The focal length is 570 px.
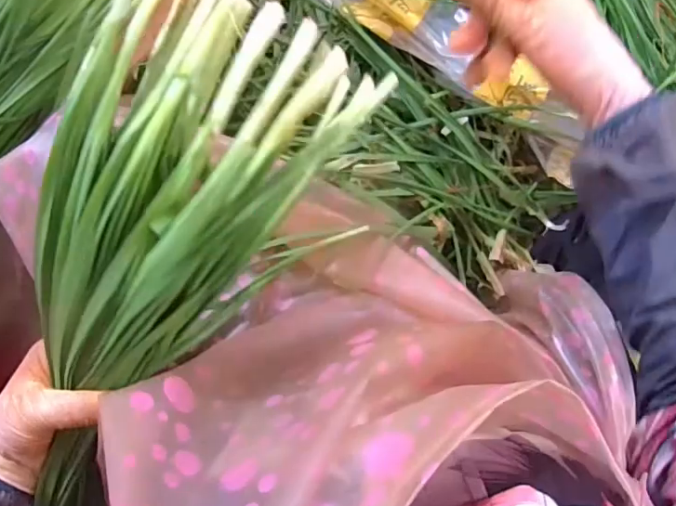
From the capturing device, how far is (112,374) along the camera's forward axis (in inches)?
11.64

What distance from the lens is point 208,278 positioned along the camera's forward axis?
292 mm

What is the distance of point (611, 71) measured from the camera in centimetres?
27.6

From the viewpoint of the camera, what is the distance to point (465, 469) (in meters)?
0.23

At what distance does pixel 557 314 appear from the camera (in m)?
0.44

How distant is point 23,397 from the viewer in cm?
28.2

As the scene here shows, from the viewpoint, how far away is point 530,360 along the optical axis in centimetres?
38.3

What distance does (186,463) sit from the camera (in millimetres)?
247

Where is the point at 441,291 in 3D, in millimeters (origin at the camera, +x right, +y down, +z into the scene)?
(83, 31, 450)

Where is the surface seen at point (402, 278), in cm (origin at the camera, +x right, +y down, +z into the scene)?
(5.2, 2.1, 45.3)

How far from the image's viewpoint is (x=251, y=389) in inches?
12.86
